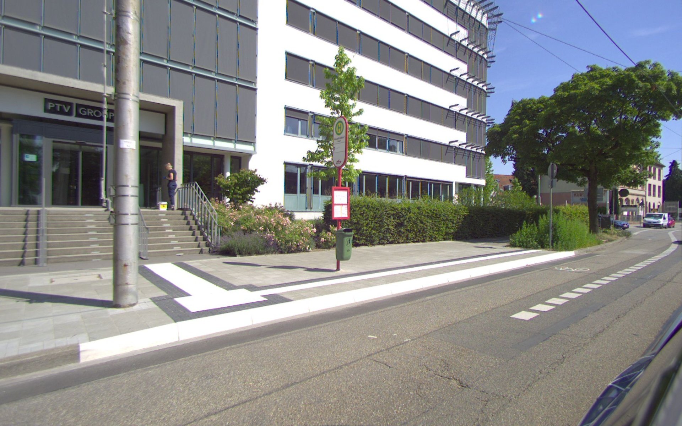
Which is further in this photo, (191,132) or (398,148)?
(398,148)

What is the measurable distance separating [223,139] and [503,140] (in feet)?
52.7

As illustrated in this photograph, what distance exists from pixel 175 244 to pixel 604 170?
2597cm

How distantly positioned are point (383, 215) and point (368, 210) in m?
1.02

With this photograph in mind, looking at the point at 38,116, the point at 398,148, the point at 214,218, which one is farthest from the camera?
the point at 398,148

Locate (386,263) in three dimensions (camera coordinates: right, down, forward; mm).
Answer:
(1359, 1406, 9471)

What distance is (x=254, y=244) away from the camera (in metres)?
10.5

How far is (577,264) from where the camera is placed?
1030 cm

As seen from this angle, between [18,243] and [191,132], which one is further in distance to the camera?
[191,132]

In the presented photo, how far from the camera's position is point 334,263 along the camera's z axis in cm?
926

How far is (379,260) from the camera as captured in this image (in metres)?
9.90

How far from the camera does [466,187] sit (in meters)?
29.1

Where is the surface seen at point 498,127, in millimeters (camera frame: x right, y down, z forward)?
(9849, -4745, 21454)

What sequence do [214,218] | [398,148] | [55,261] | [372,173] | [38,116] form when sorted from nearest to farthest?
[55,261], [214,218], [38,116], [372,173], [398,148]

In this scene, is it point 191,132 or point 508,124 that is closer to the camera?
point 191,132

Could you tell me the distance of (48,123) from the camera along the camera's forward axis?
12434 millimetres

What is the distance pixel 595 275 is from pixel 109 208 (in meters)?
13.8

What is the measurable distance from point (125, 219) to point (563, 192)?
70.5m

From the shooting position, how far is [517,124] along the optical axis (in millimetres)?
20156

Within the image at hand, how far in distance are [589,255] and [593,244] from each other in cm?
366

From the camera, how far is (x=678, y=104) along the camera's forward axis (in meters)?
17.5

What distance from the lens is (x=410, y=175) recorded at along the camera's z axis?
2750cm

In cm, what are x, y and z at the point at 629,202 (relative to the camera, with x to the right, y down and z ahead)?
(4984, -107, 5998)
